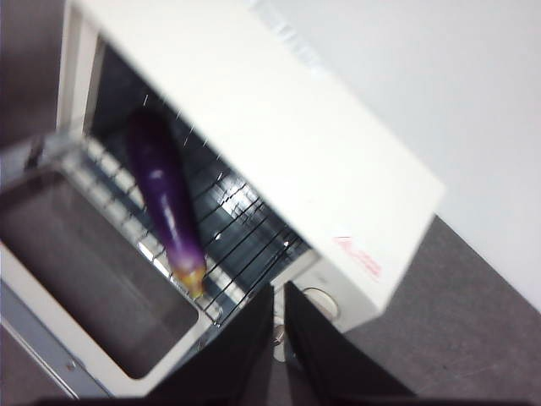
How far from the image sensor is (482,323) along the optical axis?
0.66 meters

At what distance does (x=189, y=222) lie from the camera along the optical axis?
0.36m

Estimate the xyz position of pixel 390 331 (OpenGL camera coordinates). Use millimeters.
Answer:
(165, -189, -556)

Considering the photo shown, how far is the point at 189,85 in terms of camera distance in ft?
1.05

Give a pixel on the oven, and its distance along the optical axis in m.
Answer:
(279, 126), 0.349 m

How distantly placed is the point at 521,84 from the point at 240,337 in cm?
64.8

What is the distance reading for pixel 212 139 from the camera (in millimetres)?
303

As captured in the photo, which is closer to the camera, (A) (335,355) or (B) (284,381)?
(A) (335,355)

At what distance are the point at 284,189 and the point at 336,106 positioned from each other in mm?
148

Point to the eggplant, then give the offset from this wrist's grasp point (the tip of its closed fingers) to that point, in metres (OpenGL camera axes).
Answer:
(165, 199), offset (-0.105, 0.032, -0.231)

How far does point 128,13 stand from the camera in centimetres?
32.5

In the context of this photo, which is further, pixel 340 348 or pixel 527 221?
pixel 527 221

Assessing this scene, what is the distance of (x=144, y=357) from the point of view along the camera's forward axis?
0.39 metres

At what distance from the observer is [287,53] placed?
1.366ft

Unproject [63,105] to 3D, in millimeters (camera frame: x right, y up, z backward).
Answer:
(-219, 99, -394)

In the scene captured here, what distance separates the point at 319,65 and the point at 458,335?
0.48 m

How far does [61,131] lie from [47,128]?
54mm

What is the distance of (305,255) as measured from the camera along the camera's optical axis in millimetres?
311

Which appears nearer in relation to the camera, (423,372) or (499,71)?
(423,372)
